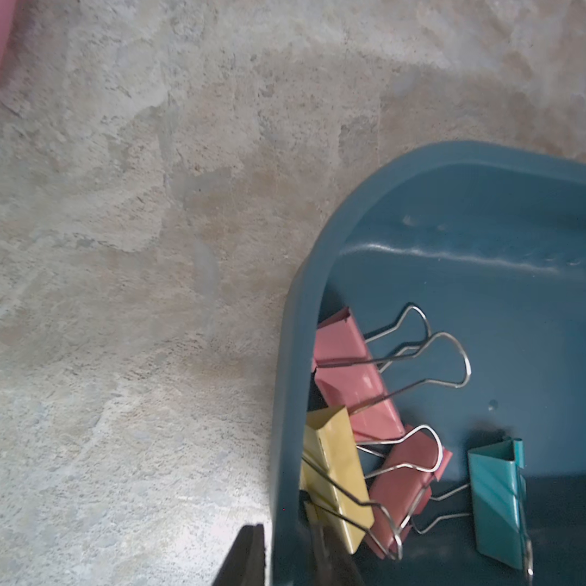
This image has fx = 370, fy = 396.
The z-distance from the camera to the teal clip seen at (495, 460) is 165 millimeters.
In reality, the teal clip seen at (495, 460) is 23 millimeters wide.
